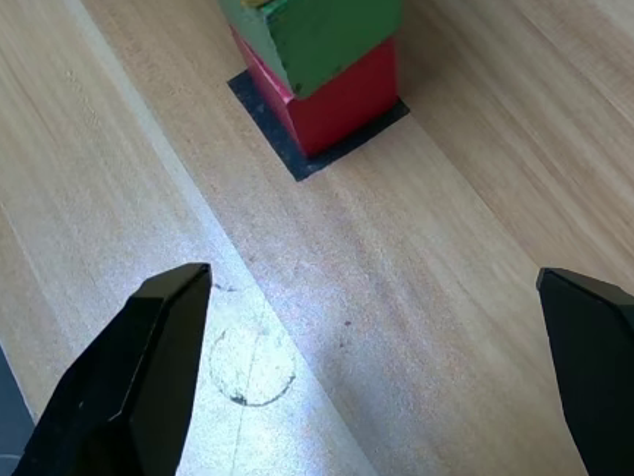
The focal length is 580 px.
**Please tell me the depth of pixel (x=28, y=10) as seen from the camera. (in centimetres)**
Its depth is about 26.0 cm.

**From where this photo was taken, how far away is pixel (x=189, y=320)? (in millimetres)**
Maybe 112 mm.

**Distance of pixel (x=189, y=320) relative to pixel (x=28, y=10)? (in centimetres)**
That's roughly 21.5 cm.

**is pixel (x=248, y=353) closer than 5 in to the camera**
Nope

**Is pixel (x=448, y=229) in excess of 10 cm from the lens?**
Yep

